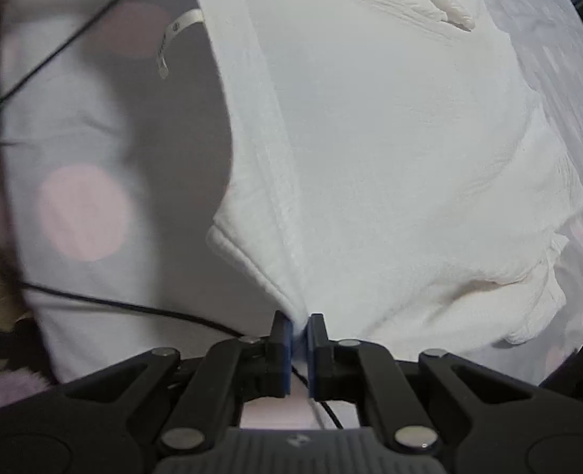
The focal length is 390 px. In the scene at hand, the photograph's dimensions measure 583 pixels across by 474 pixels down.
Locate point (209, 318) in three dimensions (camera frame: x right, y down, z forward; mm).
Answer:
(-63, 62, 294)

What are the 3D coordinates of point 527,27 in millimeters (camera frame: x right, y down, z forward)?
(532, -472, 694)

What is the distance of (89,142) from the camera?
270mm

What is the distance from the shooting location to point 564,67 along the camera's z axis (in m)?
0.74

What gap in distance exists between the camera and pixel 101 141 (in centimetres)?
27.6

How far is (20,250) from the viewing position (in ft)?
0.80

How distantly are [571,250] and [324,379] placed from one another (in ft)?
1.99

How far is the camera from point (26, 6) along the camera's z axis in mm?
265

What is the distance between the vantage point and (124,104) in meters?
0.29

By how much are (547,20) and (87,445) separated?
1.22m

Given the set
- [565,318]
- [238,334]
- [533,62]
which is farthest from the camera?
[533,62]

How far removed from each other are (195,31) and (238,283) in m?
0.24

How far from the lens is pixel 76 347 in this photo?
0.808 feet

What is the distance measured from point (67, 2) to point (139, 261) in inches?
10.09

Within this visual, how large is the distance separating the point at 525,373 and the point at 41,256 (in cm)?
51.5

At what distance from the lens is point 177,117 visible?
1.030 ft

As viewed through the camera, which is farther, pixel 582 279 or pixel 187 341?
pixel 582 279

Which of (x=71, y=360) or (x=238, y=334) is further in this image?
(x=238, y=334)

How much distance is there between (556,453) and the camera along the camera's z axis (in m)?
0.04

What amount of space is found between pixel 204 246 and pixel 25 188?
0.491 ft

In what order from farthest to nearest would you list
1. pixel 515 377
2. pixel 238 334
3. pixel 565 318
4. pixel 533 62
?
pixel 533 62 > pixel 565 318 > pixel 515 377 > pixel 238 334

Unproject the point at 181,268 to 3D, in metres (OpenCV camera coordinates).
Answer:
(-0.083, 0.023, 0.292)
